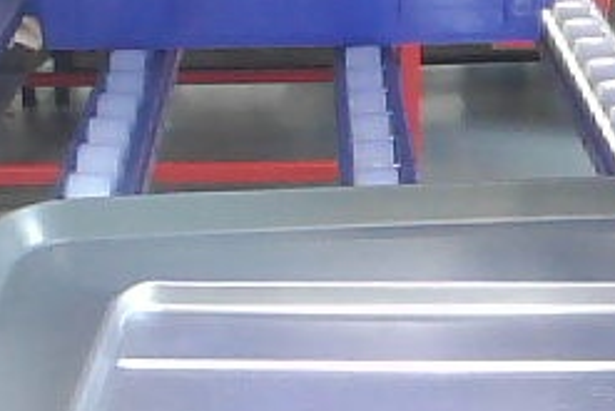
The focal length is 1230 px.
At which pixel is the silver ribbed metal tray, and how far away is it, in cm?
(195, 409), 43.3 cm
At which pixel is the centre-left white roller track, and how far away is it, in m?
(115, 145), 0.678 m
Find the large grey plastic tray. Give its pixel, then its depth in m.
(118, 377), 0.451 m
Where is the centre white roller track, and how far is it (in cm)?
(369, 100), 73.6 cm
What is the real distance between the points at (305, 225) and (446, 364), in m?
0.127
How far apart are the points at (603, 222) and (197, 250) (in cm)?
18.2
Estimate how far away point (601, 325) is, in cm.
47.6
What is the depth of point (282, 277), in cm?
52.6
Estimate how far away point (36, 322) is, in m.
0.499
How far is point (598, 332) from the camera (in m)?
0.475
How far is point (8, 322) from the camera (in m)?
0.498
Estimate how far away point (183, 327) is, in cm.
48.5
